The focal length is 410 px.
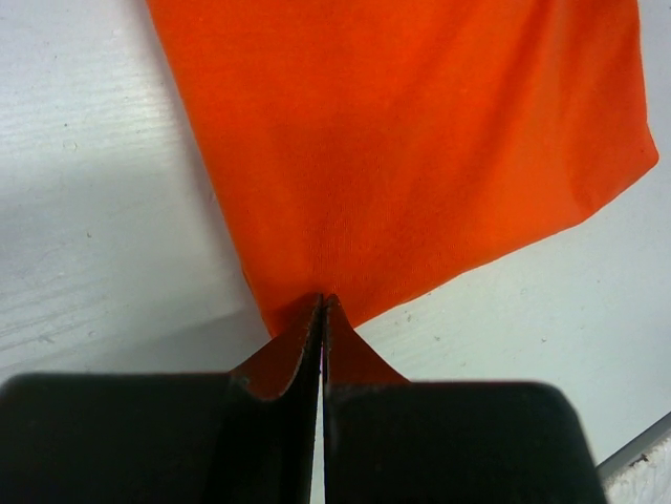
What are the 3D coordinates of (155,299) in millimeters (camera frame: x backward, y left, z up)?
(-132, 61, -14)

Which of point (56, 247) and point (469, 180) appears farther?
point (469, 180)

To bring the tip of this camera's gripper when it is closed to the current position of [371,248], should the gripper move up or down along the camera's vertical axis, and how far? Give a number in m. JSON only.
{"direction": "up", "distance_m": 0.027}

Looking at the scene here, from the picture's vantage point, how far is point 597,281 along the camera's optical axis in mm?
235

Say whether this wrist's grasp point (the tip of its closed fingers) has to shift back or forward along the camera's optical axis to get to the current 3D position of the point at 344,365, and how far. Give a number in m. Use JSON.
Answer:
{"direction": "back", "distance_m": 0.063}

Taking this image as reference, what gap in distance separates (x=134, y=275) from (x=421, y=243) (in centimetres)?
10.6

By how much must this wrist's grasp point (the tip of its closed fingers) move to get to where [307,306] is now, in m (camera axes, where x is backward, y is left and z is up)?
(0.014, 0.003, 0.008)

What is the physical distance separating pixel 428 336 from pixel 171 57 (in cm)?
14.6

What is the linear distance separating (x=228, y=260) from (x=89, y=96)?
63 mm

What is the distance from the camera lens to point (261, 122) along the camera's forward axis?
0.440 feet

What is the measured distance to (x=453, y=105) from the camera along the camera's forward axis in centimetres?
16.4

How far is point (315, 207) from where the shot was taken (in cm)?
14.7

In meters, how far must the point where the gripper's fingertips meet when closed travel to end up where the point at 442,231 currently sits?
0.07

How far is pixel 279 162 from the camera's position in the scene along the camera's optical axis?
0.457ft

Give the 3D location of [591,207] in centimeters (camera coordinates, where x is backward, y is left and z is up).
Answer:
(-21.1, -13.0, 2.5)

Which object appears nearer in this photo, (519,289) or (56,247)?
(56,247)

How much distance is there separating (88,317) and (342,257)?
0.281ft

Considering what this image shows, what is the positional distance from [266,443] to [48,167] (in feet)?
0.35

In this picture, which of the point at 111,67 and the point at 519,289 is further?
the point at 519,289

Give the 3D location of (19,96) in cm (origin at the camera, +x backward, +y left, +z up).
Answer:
(-10.8, 8.7, 4.3)

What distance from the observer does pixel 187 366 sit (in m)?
0.14

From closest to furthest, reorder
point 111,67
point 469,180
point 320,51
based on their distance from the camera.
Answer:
1. point 111,67
2. point 320,51
3. point 469,180

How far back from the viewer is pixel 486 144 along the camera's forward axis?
0.567ft

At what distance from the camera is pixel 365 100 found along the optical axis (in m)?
0.15

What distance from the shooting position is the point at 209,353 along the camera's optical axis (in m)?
0.14

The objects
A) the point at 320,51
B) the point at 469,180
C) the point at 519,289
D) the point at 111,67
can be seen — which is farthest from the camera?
the point at 519,289

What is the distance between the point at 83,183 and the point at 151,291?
1.49 inches
